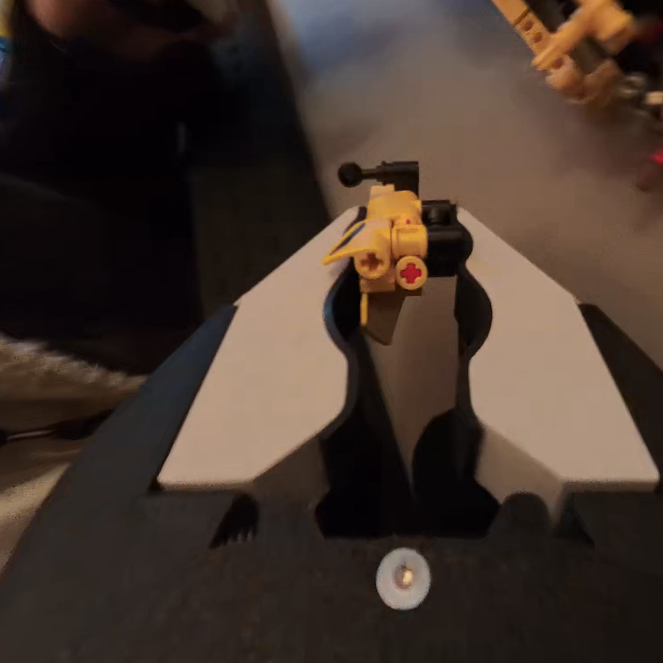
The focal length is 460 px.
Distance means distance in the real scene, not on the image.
The Euclidean distance from the spot at (371, 0) to the spot at (637, 306) measures 22 cm.
As far as I can tell, the spot at (36, 5) is 25 cm from the camera.
The depth of the spot at (637, 306) is 12 cm.
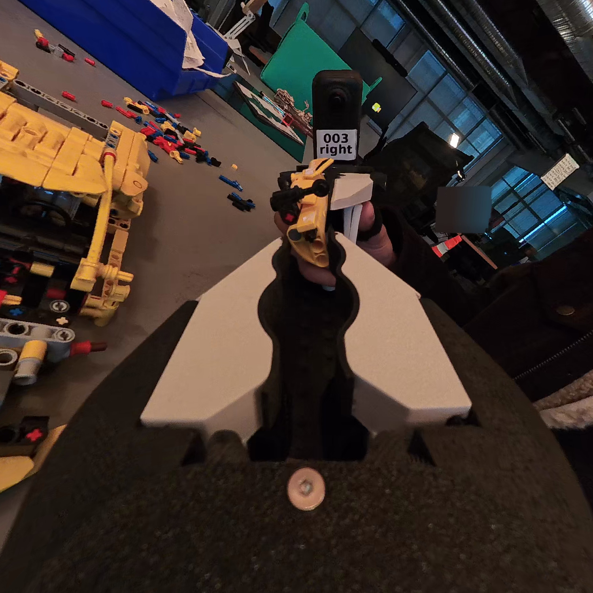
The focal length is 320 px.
The Euclidean distance from the spot at (220, 290) to the spot at (559, 97) measures 624 cm.
As far as I can tell, the spot at (405, 171) is 125 cm from the camera.
The depth of the spot at (220, 290) is 10 cm.
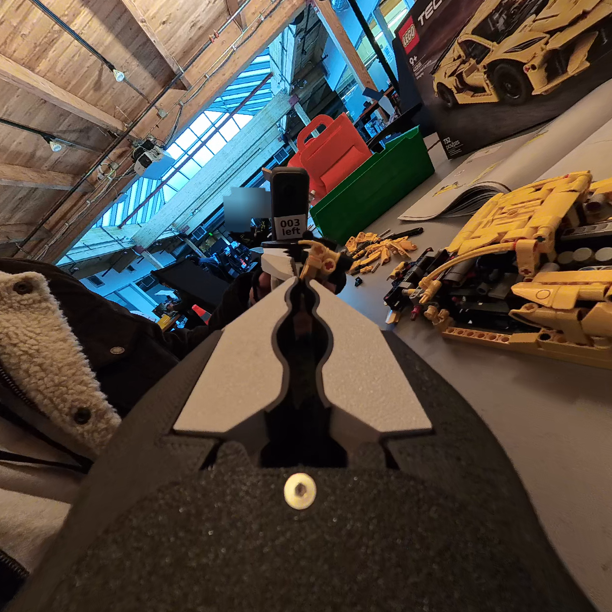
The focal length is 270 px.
The Euclidean distance from the spot at (19, 173) to the spot at (572, 418) measures 544 cm.
As far as I can tell, the spot at (572, 418) is 13 cm from the camera.
The depth of the spot at (5, 491) is 20 cm.
